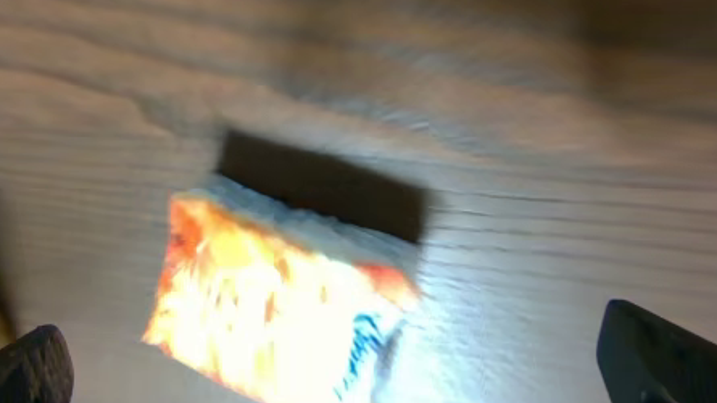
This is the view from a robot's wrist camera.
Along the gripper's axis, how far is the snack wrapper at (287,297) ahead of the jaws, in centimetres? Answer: 4.2 centimetres
